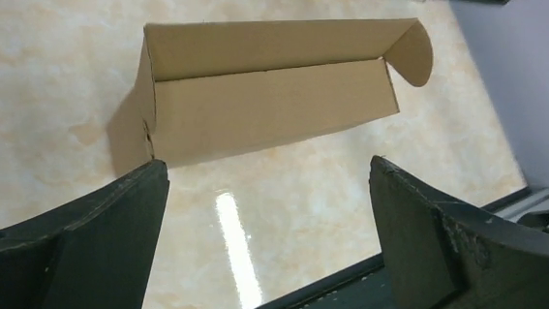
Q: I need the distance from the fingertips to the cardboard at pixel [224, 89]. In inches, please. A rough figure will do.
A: 6
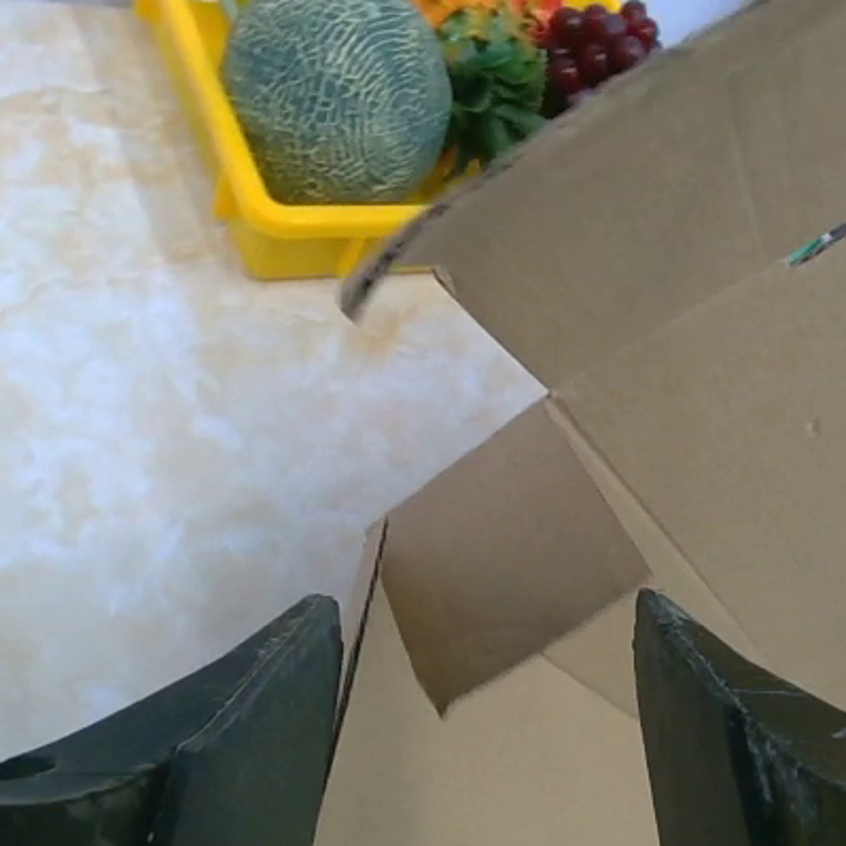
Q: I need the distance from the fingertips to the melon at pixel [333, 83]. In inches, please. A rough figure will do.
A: 13
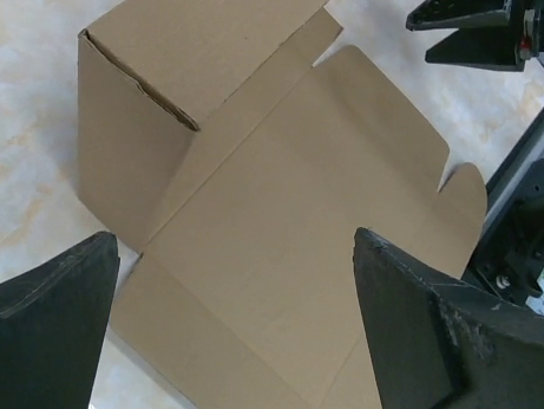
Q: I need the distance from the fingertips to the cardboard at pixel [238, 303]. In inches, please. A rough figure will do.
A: 9
